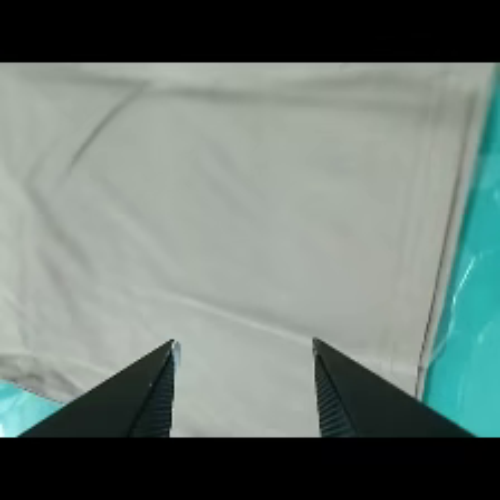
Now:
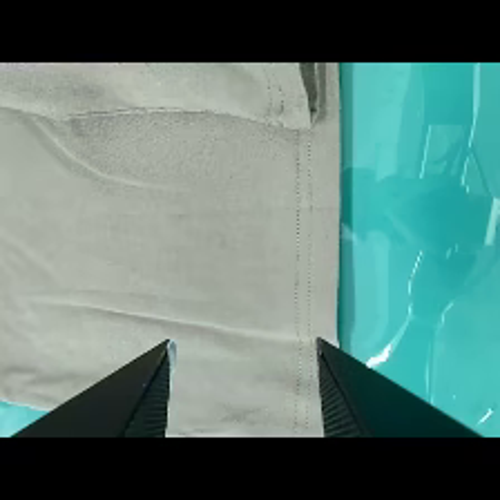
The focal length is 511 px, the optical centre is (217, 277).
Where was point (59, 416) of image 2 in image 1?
on the gripper
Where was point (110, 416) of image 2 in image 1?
on the gripper
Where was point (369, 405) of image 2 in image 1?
on the gripper
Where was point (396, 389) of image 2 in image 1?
on the gripper
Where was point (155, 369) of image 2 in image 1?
on the gripper
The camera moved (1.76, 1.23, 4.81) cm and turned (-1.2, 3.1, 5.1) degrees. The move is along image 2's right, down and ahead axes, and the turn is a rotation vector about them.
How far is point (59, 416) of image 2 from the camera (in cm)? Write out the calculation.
In image 1: it moves with the camera, so can't triangulate
Depth ≈ 11.0 cm
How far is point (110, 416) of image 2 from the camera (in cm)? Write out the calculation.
In image 1: it moves with the camera, so can't triangulate
Depth ≈ 11.1 cm
